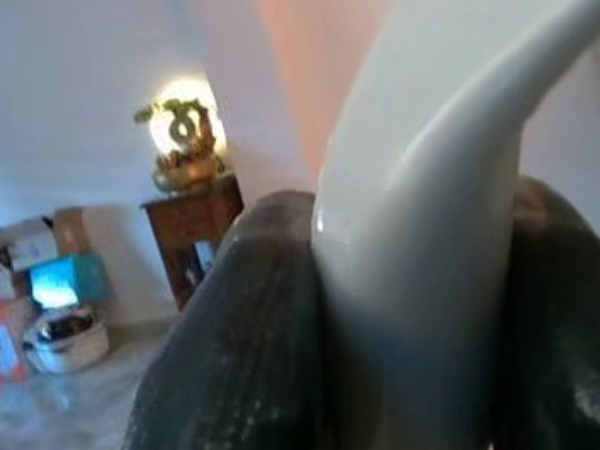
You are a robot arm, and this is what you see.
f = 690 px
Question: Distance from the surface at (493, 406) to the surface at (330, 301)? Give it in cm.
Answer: I get 2.0 centimeters.

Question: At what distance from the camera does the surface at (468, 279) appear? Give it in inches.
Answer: Roughly 2.5 inches from the viewpoint.

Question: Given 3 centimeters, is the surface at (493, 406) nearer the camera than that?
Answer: no

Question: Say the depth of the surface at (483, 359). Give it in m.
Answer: It's 0.069 meters away.

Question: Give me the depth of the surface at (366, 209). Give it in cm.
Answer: The camera is 6.5 centimeters from the surface at (366, 209).

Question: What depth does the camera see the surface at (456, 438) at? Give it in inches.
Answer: I'd say 2.9 inches.

